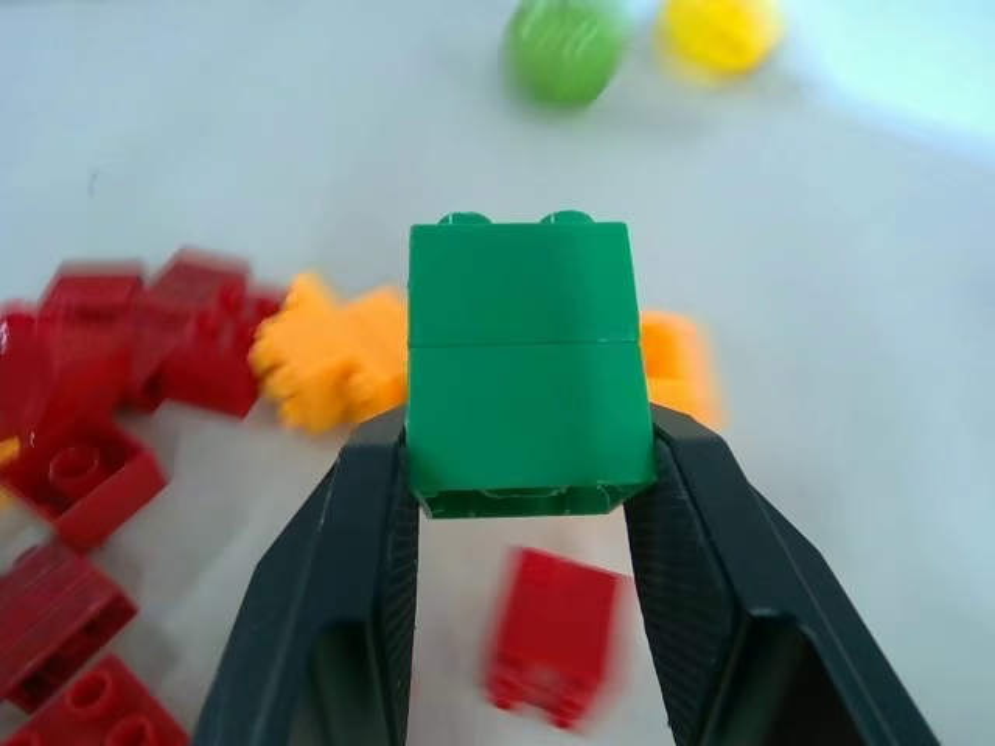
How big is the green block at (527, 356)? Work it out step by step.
Real size: about 4.4 cm
Endpoints: (524, 222), (532, 514)
Size in pixels = sqrt((532 - 524)^2 + (514 - 222)^2) = 292 px
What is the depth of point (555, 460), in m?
0.079
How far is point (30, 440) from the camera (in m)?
0.146
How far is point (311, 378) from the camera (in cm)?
16.5
